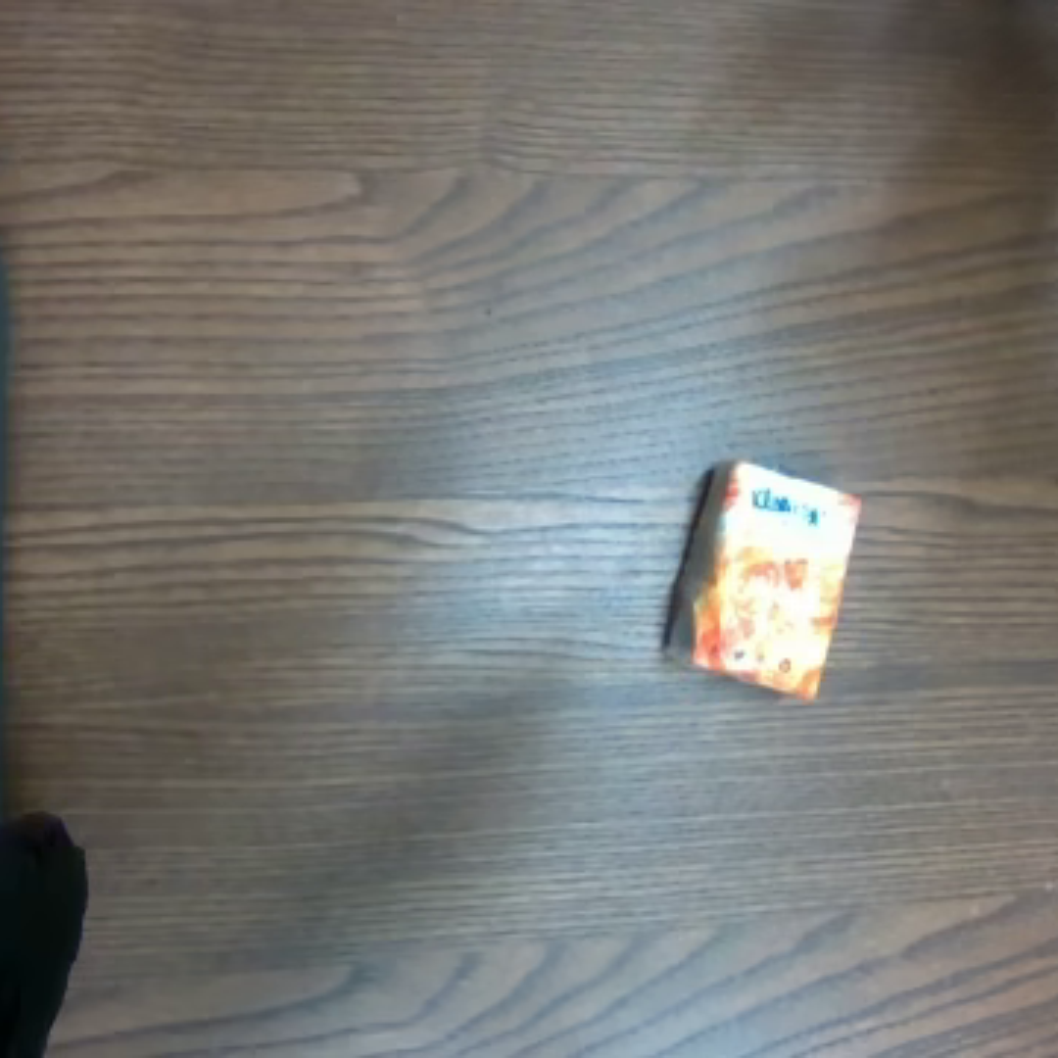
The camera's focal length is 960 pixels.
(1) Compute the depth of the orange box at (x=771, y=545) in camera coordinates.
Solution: approximately 336 millimetres
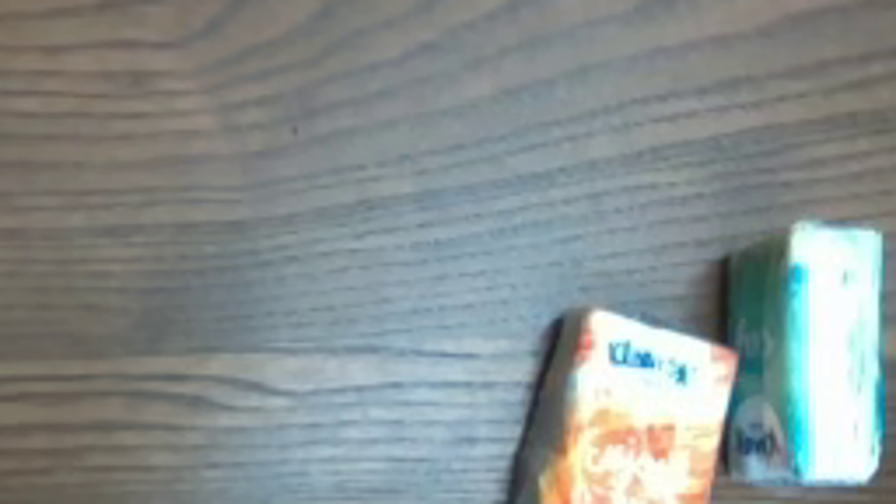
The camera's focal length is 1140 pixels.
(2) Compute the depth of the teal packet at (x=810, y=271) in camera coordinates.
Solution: approximately 324 millimetres
